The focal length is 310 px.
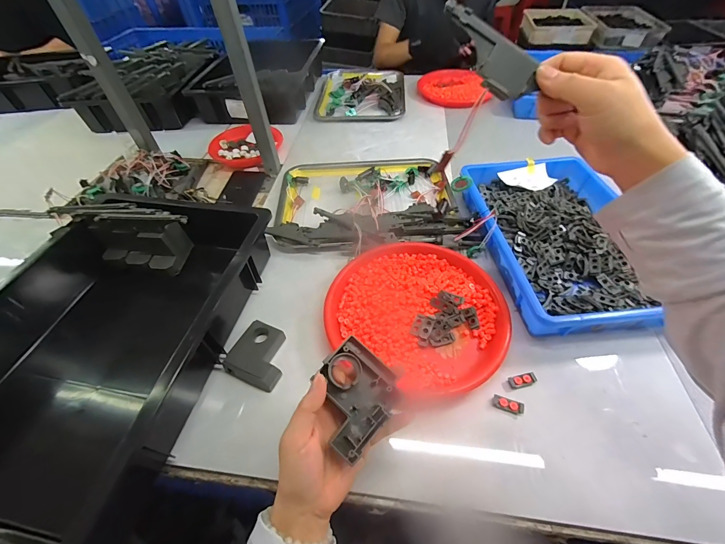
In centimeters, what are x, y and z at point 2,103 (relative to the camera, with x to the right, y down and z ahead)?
(-130.4, -60.9, 113.4)

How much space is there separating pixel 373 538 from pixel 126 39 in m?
2.52

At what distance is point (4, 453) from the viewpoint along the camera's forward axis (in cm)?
49.0

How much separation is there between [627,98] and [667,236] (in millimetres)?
113

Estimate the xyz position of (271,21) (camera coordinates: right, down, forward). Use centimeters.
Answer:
(-61.3, -167.7, 209.6)

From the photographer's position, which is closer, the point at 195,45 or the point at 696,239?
the point at 696,239

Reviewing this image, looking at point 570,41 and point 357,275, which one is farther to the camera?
point 570,41

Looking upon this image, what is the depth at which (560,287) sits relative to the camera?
49.3 centimetres

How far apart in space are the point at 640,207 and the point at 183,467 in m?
0.53

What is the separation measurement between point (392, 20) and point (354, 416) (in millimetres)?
1444

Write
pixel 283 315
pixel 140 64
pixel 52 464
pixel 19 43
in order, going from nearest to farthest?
pixel 283 315 → pixel 52 464 → pixel 140 64 → pixel 19 43

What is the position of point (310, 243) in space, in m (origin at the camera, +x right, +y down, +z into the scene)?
(-0.092, -0.051, 0.554)

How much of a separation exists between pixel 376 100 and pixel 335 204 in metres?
0.49

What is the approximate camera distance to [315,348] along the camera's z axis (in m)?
0.45

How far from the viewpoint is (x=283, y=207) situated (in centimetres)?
64.3

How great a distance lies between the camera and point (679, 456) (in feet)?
1.16

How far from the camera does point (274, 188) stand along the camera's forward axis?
2.385 ft

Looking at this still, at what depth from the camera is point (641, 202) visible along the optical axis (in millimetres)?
259

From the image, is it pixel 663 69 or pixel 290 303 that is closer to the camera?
pixel 290 303

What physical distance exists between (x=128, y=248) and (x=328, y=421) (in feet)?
1.58

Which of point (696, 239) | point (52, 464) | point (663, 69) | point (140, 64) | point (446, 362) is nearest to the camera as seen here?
point (696, 239)

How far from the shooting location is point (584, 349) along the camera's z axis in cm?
44.1

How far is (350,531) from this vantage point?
1.539ft
